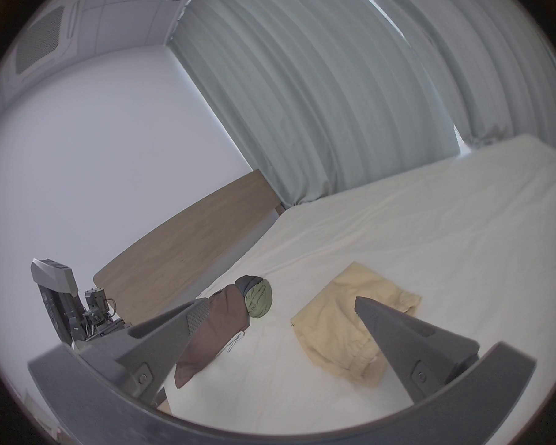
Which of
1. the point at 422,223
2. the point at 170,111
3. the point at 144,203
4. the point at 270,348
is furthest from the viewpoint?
the point at 170,111

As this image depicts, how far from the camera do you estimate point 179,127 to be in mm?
1059

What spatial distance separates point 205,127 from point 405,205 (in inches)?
61.79

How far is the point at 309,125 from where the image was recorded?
3.261 ft

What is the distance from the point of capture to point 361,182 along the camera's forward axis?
1031 mm

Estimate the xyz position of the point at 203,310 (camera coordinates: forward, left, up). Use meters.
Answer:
(0.087, 0.047, -0.056)

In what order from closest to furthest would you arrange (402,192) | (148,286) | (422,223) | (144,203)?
(422,223)
(402,192)
(148,286)
(144,203)

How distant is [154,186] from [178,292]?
2.339 feet

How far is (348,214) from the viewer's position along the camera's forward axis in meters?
0.773

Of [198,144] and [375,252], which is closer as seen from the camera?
[375,252]

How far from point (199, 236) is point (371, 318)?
108.4 centimetres

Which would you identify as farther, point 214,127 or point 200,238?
point 214,127

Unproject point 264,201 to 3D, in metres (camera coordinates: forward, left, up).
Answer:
(1.412, 0.117, 0.192)

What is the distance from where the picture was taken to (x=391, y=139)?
2.483ft

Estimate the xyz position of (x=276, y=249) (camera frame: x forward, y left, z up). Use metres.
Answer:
(0.869, 0.008, -0.151)

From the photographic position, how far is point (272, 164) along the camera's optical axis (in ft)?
4.476

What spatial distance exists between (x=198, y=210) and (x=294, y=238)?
0.680 m

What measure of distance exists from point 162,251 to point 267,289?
70.4cm

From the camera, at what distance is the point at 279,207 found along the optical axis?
4.982 feet

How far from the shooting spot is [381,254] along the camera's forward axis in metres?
0.423

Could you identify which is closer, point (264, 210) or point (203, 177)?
point (203, 177)

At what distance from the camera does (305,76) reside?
2.554ft

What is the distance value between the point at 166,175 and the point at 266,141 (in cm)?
83.0
